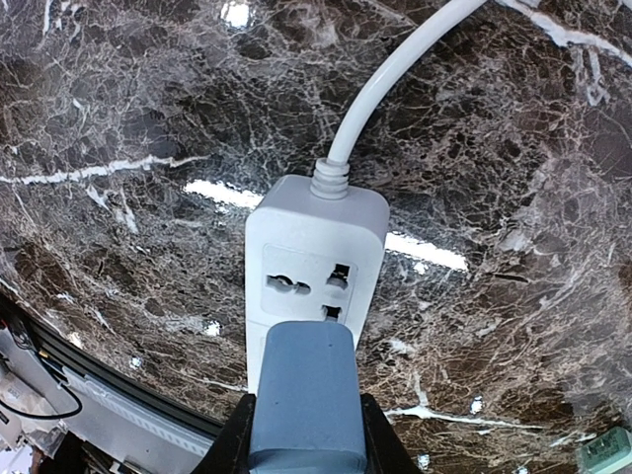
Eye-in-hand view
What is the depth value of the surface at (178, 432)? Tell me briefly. 311 millimetres from the camera.
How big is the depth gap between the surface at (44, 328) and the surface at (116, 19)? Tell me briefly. Roughly 190 millimetres.
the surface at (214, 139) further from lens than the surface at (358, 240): yes
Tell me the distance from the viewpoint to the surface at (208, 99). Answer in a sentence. The camera is 128 millimetres from the surface at (208, 99).
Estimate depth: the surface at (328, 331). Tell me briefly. Estimated at 94 millimetres.
